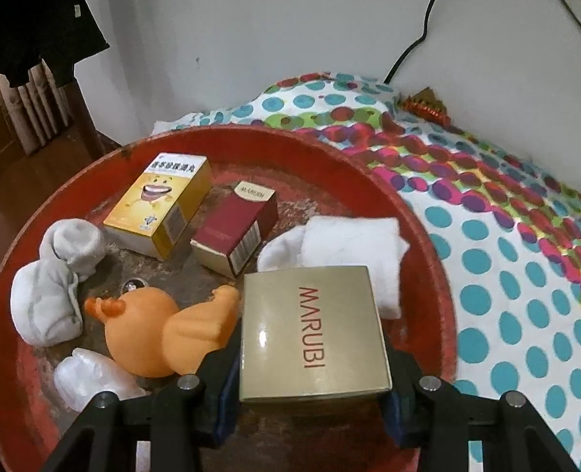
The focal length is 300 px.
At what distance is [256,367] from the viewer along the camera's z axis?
0.08 m

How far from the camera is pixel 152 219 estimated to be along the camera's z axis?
18.7 cm

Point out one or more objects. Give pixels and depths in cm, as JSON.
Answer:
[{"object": "gold MARUBI box", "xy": [311, 335], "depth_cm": 8.1}, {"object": "round red tray", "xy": [439, 299], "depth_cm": 13.4}]

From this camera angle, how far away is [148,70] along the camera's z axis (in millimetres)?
719

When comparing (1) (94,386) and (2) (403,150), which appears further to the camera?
(2) (403,150)

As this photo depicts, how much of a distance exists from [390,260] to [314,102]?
9.71 inches

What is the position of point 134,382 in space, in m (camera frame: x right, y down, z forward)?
(-0.080, 0.073, 0.121)

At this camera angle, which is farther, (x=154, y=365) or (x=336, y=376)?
(x=154, y=365)

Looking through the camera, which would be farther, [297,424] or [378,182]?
[378,182]

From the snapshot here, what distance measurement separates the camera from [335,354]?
0.255 ft

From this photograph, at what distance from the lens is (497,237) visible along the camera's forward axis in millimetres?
205

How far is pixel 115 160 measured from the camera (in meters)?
0.24

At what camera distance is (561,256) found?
0.622ft

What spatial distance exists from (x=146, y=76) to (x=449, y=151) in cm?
87.2

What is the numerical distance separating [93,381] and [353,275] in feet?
0.42

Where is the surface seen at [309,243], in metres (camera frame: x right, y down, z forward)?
(0.009, 0.004, 0.148)

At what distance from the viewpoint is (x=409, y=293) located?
0.16 m

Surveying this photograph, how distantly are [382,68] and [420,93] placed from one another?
65mm
